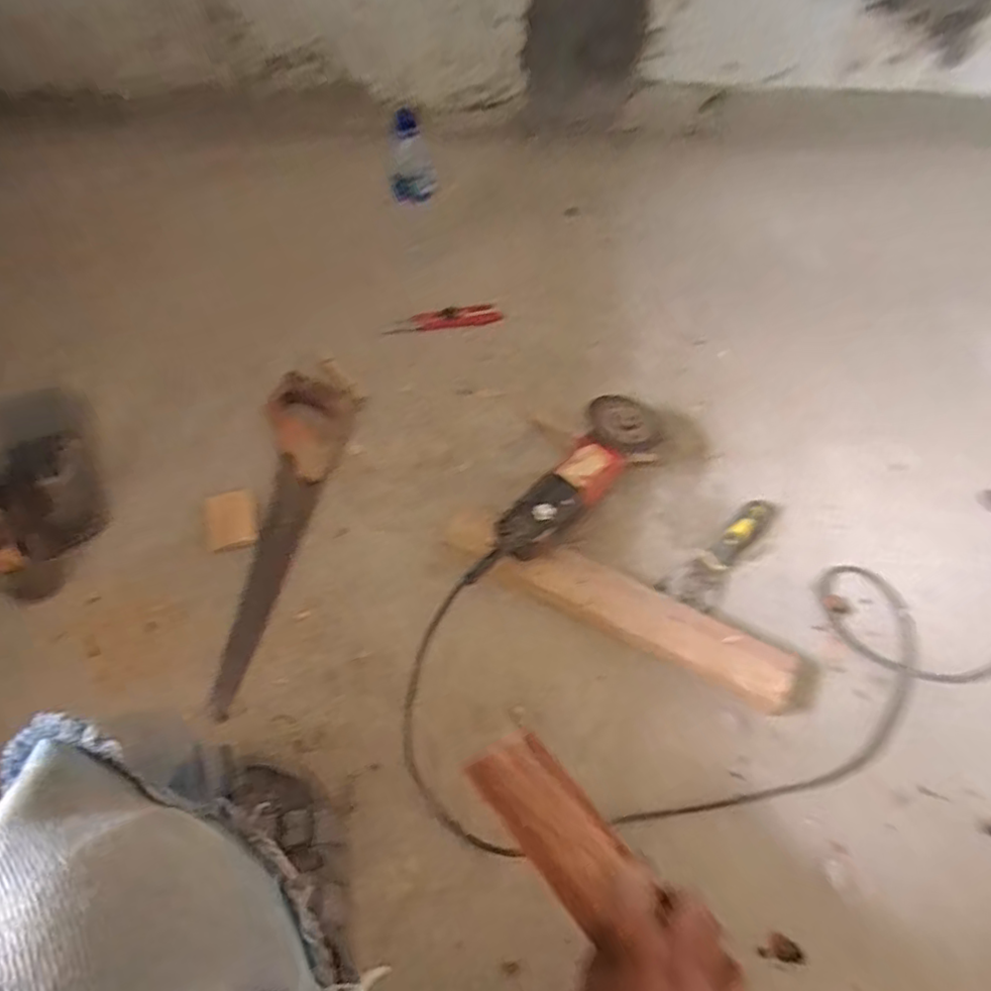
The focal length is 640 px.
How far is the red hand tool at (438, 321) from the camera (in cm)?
96.8
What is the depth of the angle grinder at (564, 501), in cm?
76.4
